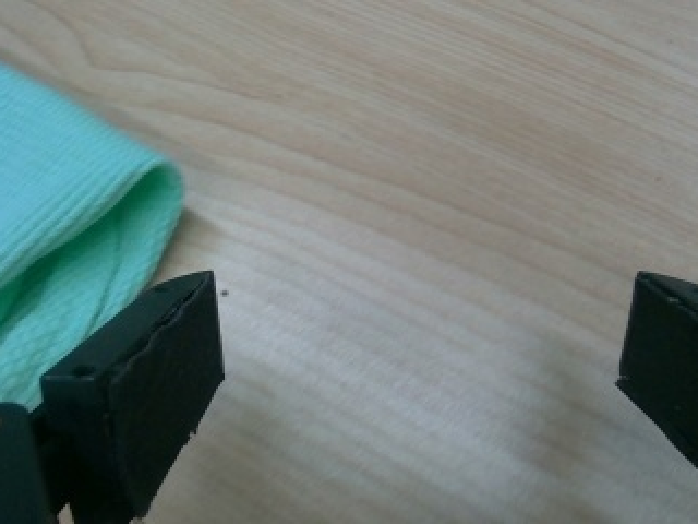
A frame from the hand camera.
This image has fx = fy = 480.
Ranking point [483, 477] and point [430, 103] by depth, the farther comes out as point [430, 103].
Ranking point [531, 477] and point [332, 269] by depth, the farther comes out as point [332, 269].
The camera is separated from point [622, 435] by 4.1 inches.
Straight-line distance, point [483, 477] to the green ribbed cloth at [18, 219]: 4.8 inches.
